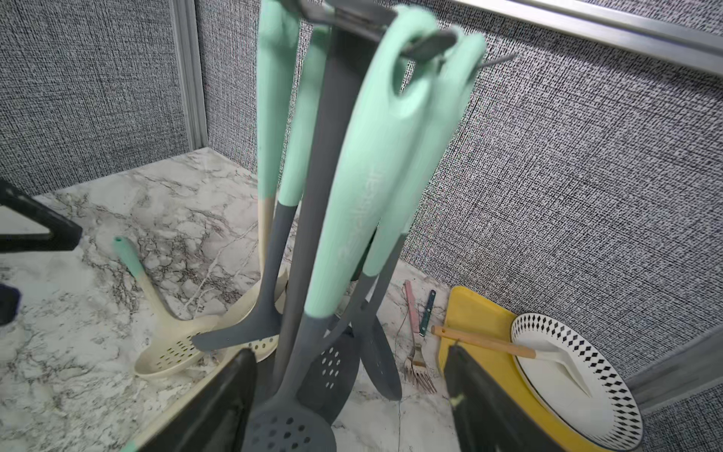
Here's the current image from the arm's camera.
the handle at x=483, y=341 sideways correction (m; positive means right) ... 0.22
forward distance from the gripper tips along the gripper's axis to the handle at x=483, y=341 (m) ... 0.24
